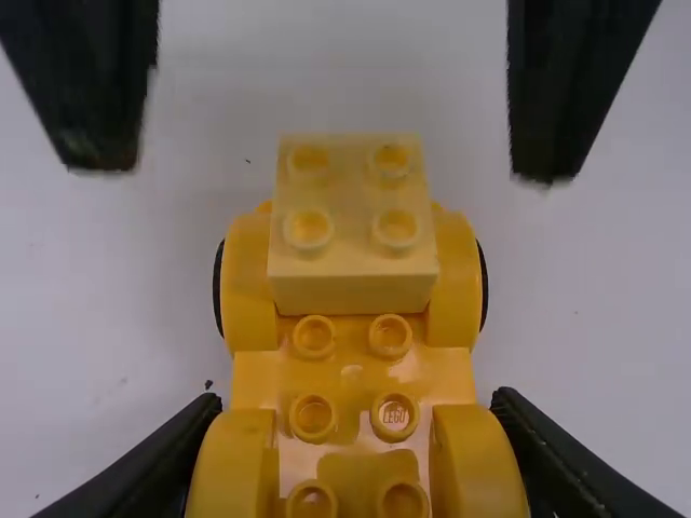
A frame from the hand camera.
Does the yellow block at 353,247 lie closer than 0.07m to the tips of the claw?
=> Yep.
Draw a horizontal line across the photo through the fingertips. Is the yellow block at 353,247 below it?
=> Nope.
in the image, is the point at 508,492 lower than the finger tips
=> Yep.
